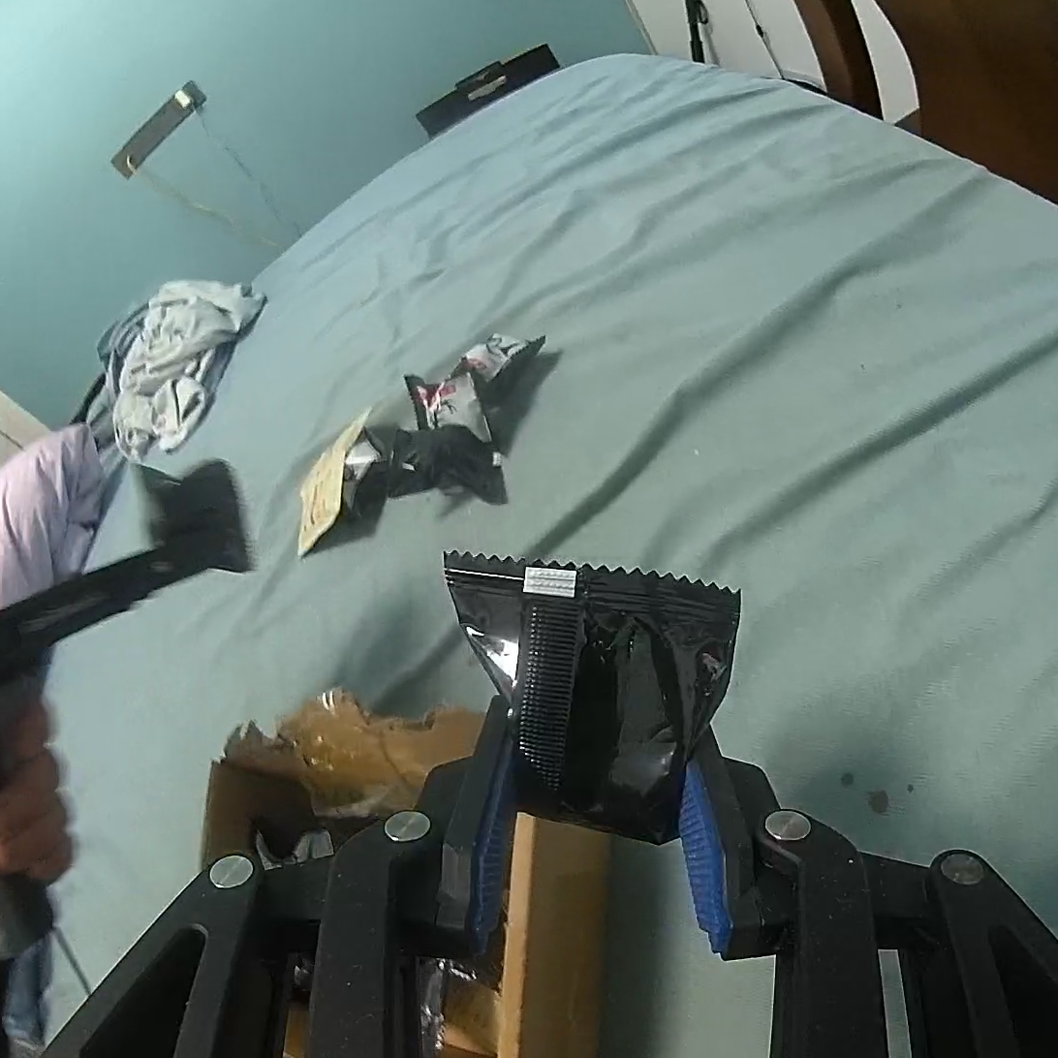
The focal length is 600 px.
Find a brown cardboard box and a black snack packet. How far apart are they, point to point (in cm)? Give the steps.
Brown cardboard box: at (548, 929), depth ≈ 16.9 cm
Black snack packet: at (607, 663), depth ≈ 10.7 cm
Offset in the image plane ≈ 10.3 cm
Depth offset = 16.9 - 10.7 = 6.2 cm
Straight-line distance = √(offset in the image plane² + depth offset²) = √(10.3² + 6.2²) = 12.0 cm
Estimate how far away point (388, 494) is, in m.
0.371
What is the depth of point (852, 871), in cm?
6.5
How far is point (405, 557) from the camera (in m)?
0.343
